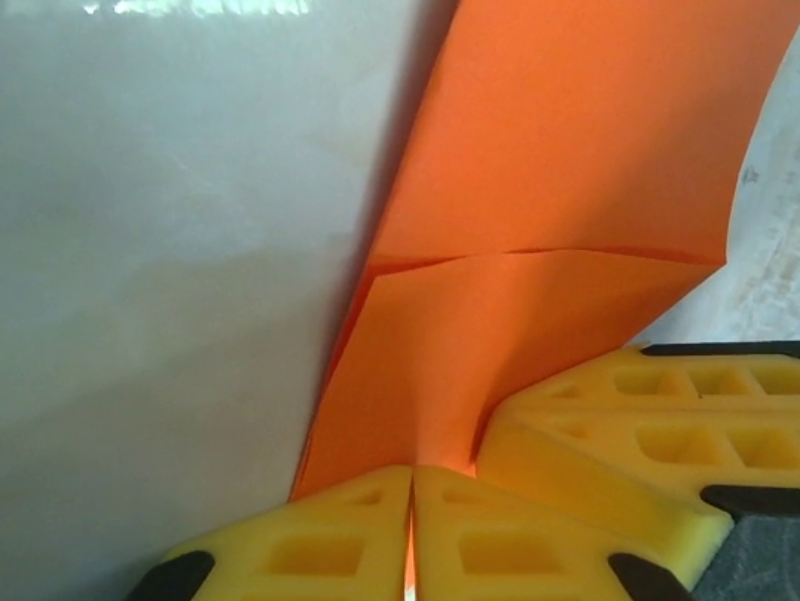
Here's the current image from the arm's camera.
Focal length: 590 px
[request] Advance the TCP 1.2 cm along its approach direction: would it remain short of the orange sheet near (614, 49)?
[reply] Yes
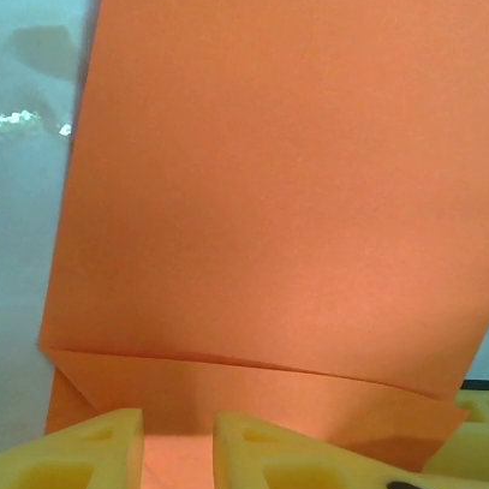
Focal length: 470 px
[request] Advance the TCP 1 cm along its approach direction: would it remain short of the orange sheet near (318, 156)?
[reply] Yes
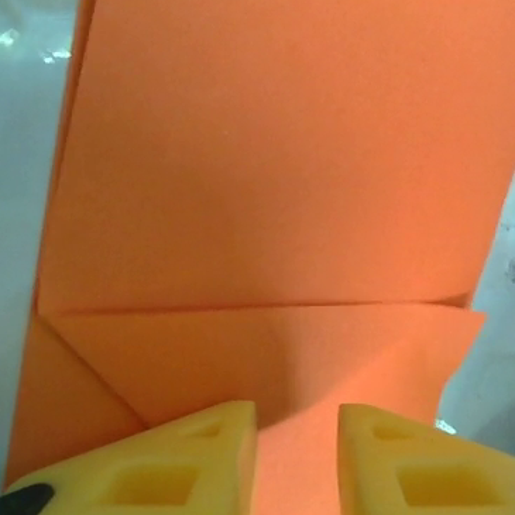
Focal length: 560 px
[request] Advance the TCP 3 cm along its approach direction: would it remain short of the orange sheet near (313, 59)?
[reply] No
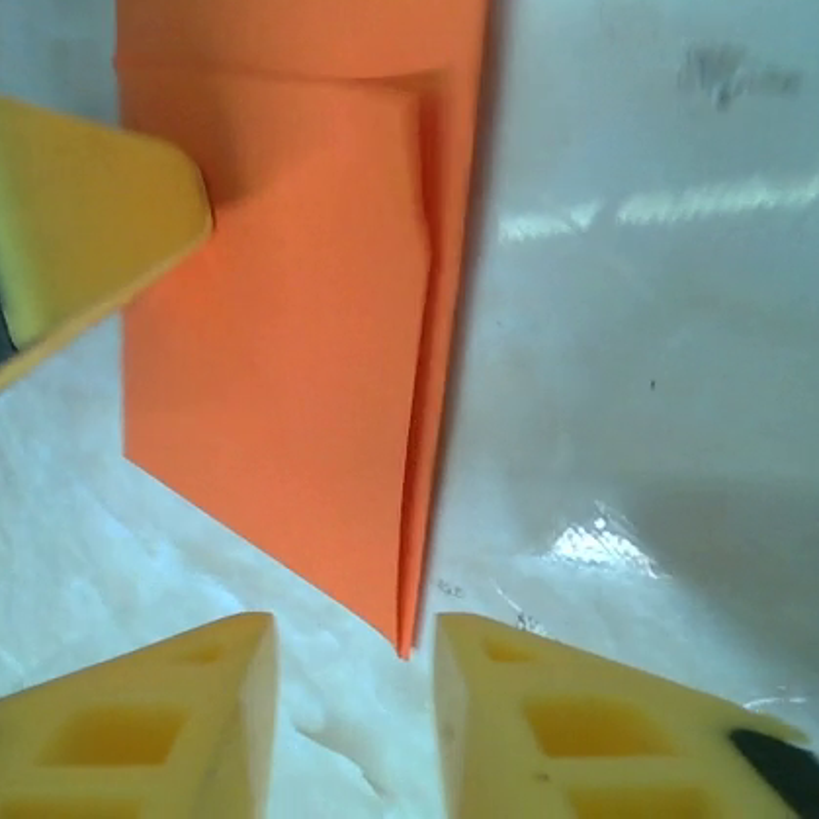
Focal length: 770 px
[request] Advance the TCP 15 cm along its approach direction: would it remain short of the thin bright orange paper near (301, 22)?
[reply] No
